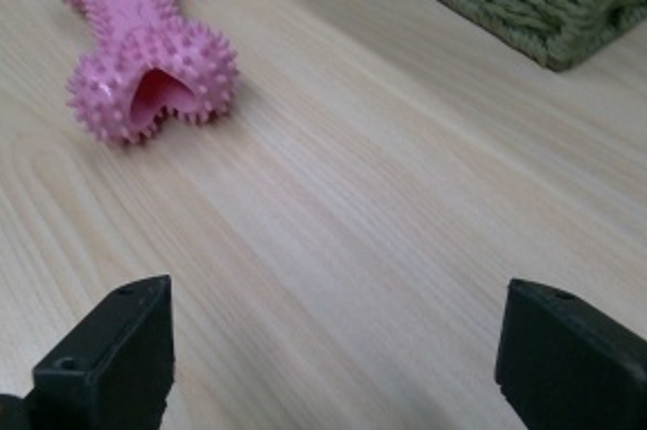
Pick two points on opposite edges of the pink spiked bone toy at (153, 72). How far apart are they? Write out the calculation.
Physical size ≈ 5.2 cm
Endpoints: (75, 72), (235, 72)
Size in pixels = 235 − 75 = 160 px
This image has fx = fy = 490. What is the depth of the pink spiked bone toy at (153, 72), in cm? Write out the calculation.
Depth = focal length × physical size / size in pixels = 490 × 5.2 / 160 = 15.9 cm
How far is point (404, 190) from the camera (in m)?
0.160
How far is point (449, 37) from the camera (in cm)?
19.4
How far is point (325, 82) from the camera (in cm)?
18.7
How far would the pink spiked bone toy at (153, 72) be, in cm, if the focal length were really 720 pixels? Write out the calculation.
Depth = focal length × physical size / size in pixels = 720 × 5.2 / 160 = 23.4 cm
